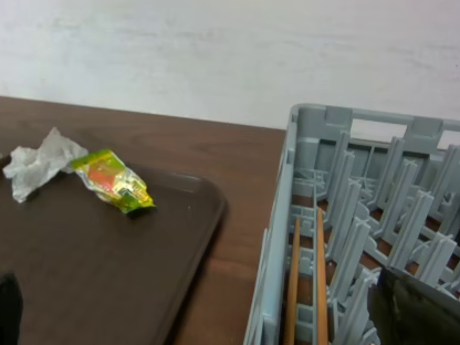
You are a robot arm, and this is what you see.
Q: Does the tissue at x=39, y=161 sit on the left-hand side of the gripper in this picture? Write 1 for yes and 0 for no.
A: 1
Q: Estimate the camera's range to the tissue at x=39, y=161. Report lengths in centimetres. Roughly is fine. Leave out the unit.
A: 44
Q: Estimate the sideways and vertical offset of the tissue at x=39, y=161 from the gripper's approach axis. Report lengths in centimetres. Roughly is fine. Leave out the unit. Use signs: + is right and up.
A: (-19, -10)
